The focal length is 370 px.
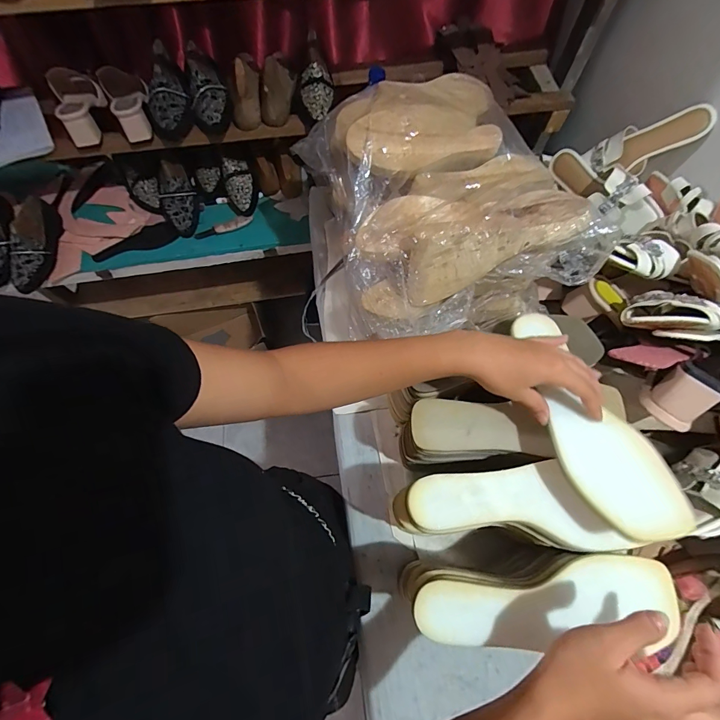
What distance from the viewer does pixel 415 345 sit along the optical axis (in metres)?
0.356

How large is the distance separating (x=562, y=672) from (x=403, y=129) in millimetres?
576

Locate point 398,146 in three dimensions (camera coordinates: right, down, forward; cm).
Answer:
(5.0, -28.0, 49.2)

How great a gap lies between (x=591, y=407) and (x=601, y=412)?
0.038 feet

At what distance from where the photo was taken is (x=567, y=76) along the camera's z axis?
91.3 centimetres

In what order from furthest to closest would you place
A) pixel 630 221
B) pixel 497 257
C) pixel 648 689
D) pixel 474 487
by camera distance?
pixel 630 221 > pixel 497 257 > pixel 474 487 > pixel 648 689

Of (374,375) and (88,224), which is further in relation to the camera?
(88,224)

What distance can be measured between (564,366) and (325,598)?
35.5cm

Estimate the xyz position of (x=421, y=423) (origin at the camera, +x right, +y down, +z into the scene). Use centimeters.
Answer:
(6.9, 7.1, 41.7)

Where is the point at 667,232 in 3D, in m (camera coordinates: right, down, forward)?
(0.508, -0.210, 0.618)

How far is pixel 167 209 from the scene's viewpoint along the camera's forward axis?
0.935 m

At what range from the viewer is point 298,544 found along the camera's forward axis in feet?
1.441

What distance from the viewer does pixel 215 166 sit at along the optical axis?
0.967 metres

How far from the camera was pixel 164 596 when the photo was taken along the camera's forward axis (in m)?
0.391

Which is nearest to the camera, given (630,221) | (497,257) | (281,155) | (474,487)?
(474,487)

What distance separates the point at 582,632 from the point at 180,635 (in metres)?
0.373

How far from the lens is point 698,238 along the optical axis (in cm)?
56.3

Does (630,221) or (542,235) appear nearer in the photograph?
(542,235)

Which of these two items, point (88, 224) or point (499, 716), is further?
point (88, 224)

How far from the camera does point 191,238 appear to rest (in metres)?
0.943

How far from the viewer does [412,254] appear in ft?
1.491

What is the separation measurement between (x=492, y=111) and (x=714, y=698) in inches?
28.61

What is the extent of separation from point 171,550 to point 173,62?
99.1cm
